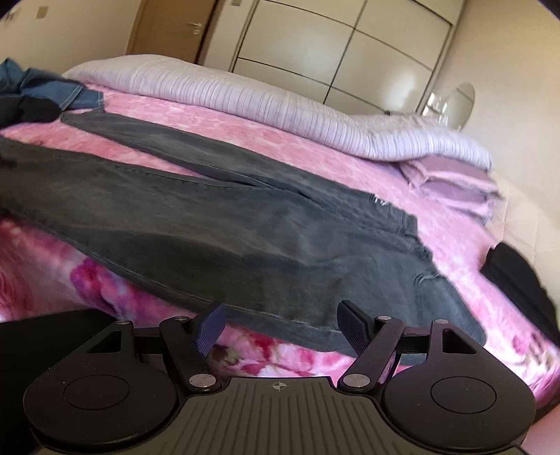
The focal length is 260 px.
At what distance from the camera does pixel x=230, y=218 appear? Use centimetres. It's about 30.2 cm away.
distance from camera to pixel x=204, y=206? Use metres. Somewhere near 0.308 m.
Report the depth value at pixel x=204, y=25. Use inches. 61.1 in from the camera.
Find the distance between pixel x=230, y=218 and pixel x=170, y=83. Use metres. My estimate is 0.801 m.
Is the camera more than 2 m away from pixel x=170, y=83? no
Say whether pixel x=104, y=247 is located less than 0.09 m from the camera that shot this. no
